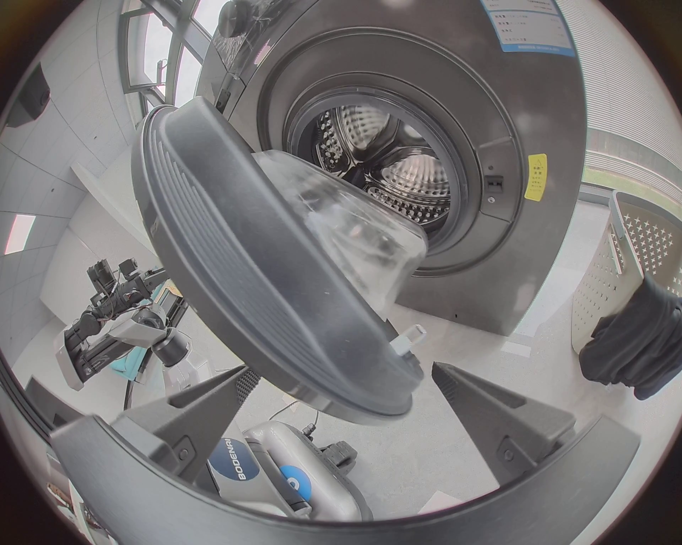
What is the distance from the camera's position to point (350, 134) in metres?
0.52

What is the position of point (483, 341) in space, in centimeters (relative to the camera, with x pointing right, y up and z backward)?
(40.7, -19.8, -43.2)

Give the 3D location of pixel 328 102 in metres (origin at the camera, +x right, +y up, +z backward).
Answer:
(-0.016, 0.212, -0.180)

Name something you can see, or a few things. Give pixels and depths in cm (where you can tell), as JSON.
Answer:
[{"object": "drum", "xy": [391, 164], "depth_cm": 52.2}, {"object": "basket", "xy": [639, 241]}]

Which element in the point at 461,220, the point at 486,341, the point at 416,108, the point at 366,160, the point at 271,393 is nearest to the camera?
the point at 416,108

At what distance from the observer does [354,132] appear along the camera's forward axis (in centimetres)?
50.5

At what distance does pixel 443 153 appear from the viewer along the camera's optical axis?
0.553 feet

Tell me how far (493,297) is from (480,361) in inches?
9.16

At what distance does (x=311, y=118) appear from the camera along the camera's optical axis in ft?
0.70

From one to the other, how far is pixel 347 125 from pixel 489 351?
2.629 ft

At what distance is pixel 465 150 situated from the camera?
152 millimetres

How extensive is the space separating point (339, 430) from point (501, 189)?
70.1 centimetres

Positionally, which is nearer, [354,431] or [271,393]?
[354,431]

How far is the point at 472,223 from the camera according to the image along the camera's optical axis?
8.66 inches

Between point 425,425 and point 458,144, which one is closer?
point 458,144

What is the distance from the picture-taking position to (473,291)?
331 millimetres

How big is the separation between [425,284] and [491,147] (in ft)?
1.10

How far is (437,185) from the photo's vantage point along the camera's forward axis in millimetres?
470
